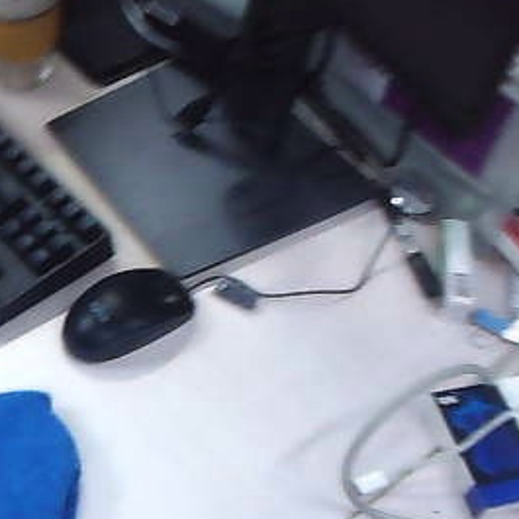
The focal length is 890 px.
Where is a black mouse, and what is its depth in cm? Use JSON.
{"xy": [130, 308], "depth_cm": 68.7}
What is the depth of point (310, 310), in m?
0.739
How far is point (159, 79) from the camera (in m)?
0.884
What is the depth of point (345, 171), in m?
0.823
